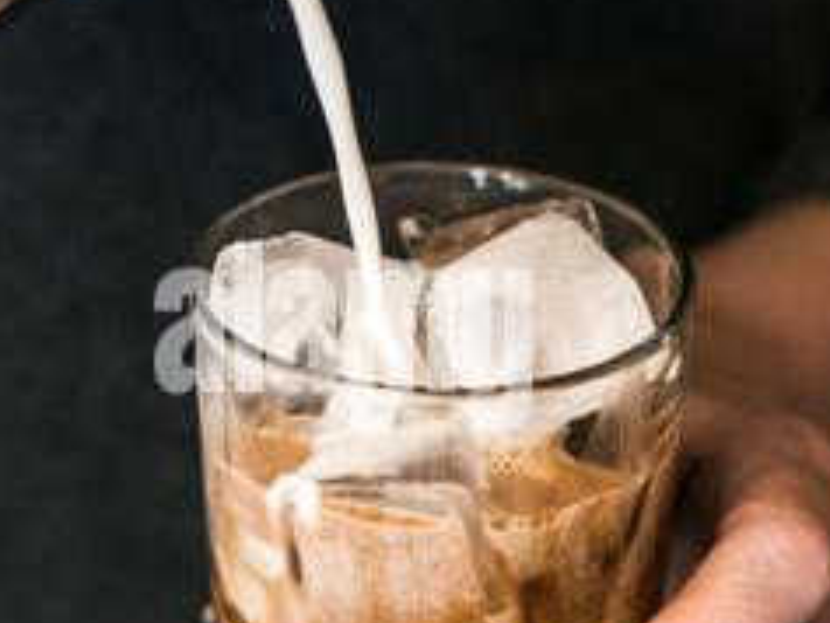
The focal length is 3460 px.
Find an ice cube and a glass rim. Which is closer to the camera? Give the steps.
Ice cube: pixel (397, 589), depth: about 52.7 cm
Glass rim: pixel (460, 173), depth: about 58.4 cm
Comparison: 52.7 < 58.4
Closer: ice cube
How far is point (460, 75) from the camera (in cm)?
68.9
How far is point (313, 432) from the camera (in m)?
0.526
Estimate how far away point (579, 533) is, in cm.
53.3
